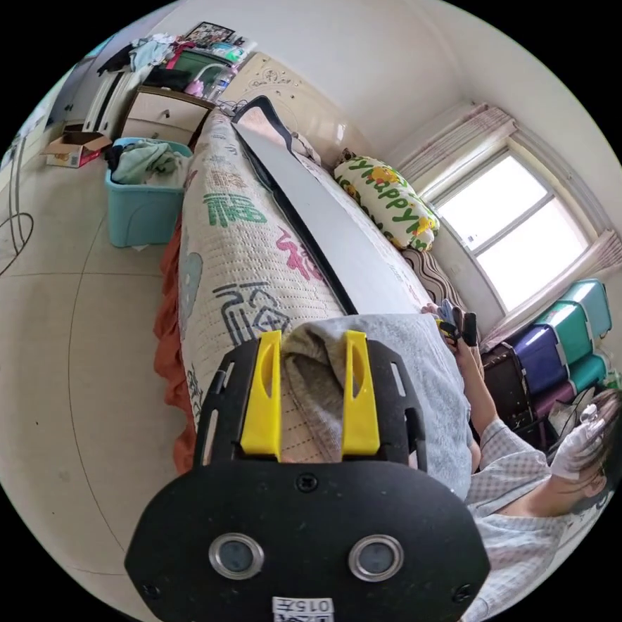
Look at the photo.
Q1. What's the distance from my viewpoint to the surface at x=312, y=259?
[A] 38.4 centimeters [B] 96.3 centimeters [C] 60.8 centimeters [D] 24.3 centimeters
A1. [A]

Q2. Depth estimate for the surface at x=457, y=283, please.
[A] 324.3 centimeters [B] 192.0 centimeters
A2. [B]

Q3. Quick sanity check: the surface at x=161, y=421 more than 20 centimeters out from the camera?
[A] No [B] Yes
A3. [B]

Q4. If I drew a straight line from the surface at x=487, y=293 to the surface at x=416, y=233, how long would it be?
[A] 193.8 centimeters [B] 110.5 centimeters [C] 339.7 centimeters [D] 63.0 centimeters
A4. [B]

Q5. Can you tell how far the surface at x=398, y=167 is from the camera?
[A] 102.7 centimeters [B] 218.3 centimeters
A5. [B]

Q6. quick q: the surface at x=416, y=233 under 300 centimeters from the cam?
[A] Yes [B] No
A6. [A]

